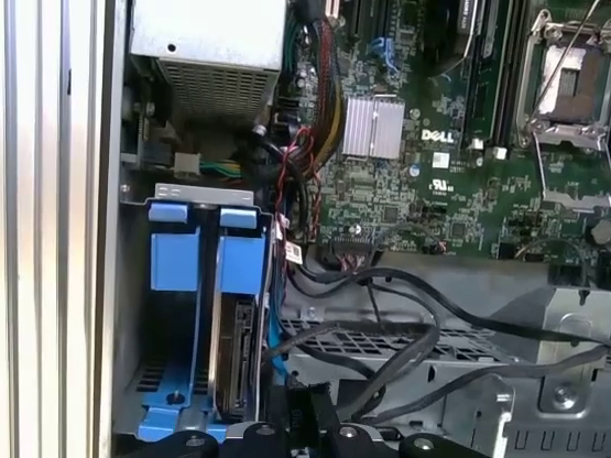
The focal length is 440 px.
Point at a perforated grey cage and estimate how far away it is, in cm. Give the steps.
Position in the image: (215, 48)
Endpoints: (157, 61), (281, 61)
Span in the image = 281 - 157 = 124 px
Physical span ≈ 5.1 cm
Distance from the camera = focal length · physical span / span in the image = 440 · 5.1 / 124 = 18.1 cm
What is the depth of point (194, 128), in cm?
31.3
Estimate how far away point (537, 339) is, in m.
0.285
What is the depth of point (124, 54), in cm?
17.4
